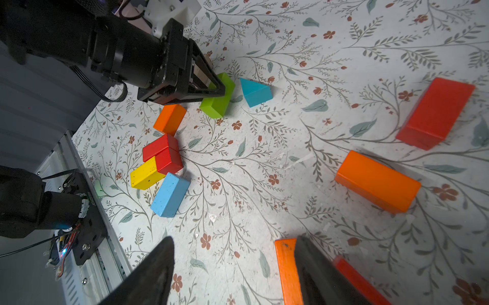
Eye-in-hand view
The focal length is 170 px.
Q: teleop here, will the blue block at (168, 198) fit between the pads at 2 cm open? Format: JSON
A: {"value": false}
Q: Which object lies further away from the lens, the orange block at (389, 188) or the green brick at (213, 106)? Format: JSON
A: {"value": "green brick"}
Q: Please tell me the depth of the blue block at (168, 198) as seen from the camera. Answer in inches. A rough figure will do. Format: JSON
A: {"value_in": 10}
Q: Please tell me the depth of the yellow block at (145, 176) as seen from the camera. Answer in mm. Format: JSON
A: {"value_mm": 287}
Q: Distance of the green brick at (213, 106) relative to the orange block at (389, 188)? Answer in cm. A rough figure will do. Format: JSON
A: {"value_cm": 22}
